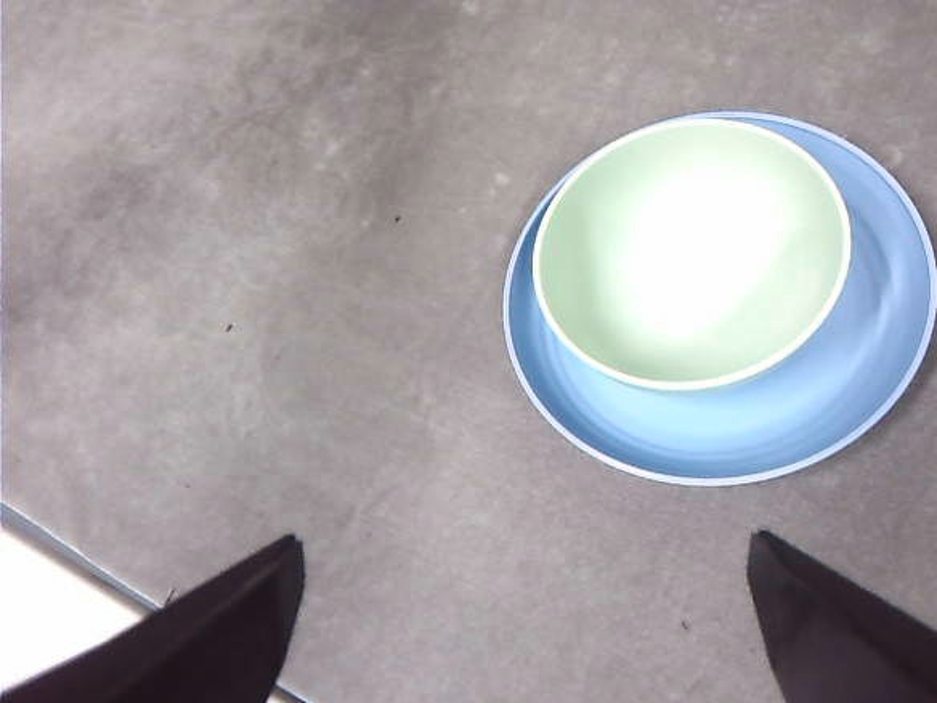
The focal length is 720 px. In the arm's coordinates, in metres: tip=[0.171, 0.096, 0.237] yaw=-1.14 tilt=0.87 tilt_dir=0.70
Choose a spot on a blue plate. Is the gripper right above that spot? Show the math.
Blue plate: pixel (758, 429)
Spot straight below the gripper: (678, 668)
Offset right in the image ≈ 0.046 m
Offset up in the image ≈ 0.101 m
Image right, in the arm's axes = (cos(yaw), sin(yaw)) = (cos(-1.14), sin(-1.14)) = (0.418, -0.909)
Image up, in the arm's axes = (-sin(yaw), cos(yaw)) = (0.909, 0.418)
Move = offset right × image right + offset up × image up = 0.046 × (0.418, -0.909) + 0.101 × (0.909, 0.418) = (0.111, 0.000) m
New position = tip + move = (0.171, 0.096) + (0.111, 0.000) = (0.282, 0.096) m
Length of the move = √(0.111² + 0.000²) = 0.111 m
Lined up (within 0.02 m)? 0.111 ≥ 0.02, so no
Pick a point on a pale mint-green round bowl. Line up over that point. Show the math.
Pale mint-green round bowl: pixel (690, 260)
Spot straight below the gripper: (678, 668)
Offset right in the image ≈ 0.025 m
Offset up in the image ≈ 0.195 m
Image right, in the arm's axes = (cos(yaw), sin(yaw)) = (cos(-1.14), sin(-1.14)) = (0.418, -0.909)
Image up, in the arm's axes = (-sin(yaw), cos(yaw)) = (0.909, 0.418)
Move = offset right × image right + offset up × image up = 0.025 × (0.418, -0.909) + 0.195 × (0.909, 0.418) = (0.188, 0.059) m
New position = tip + move = (0.171, 0.096) + (0.188, 0.059) = (0.359, 0.155) m
Length of the move = √(0.188² + 0.059²) = 0.197 m
Lined up to begin with (within 0.02 m)? 0.197 ≥ 0.02, so no
